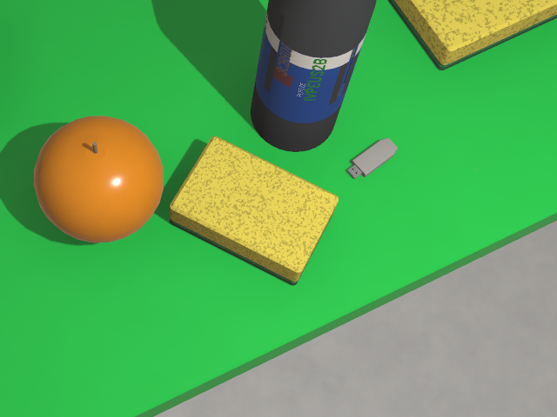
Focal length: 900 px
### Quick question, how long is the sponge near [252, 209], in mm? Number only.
93

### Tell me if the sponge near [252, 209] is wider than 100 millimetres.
No

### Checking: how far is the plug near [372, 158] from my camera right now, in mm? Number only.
620

